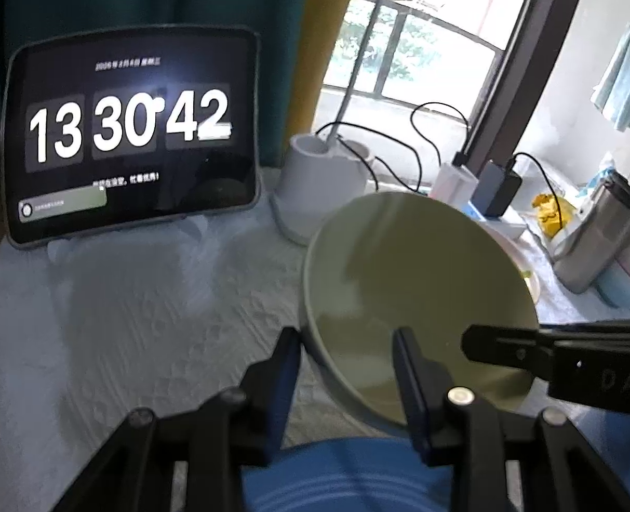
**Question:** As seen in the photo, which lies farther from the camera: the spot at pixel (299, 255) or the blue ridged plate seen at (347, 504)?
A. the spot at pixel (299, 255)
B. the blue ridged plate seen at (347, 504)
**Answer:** A

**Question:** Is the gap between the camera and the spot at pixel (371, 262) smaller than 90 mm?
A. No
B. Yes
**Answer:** A

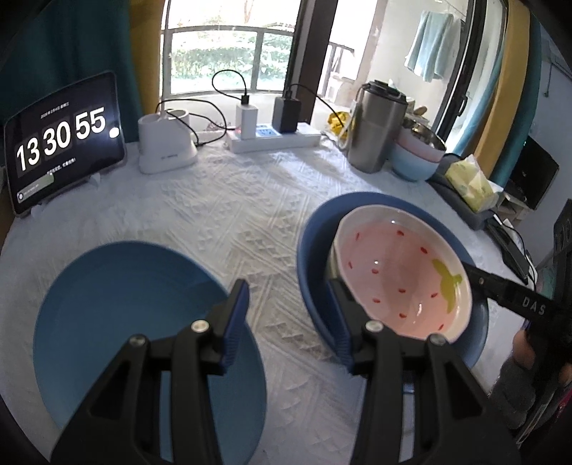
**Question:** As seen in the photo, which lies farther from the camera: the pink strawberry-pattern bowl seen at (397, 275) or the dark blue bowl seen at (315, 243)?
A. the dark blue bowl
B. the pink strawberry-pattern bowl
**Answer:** B

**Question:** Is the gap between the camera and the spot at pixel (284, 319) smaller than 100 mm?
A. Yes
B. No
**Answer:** B

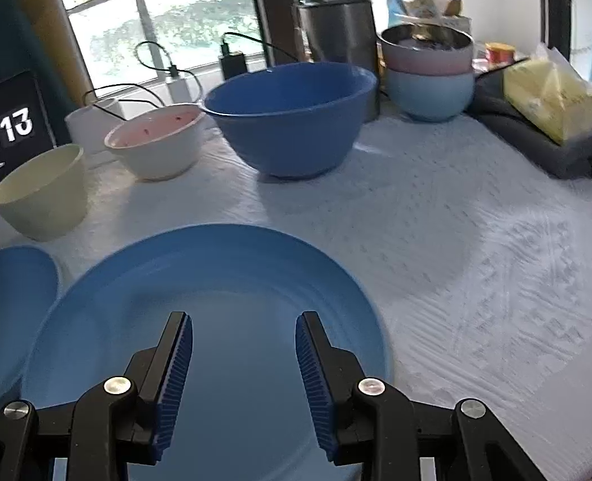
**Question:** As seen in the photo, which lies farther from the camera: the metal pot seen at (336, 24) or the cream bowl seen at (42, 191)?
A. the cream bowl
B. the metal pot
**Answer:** B

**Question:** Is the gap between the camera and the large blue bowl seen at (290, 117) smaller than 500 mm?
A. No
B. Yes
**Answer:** B

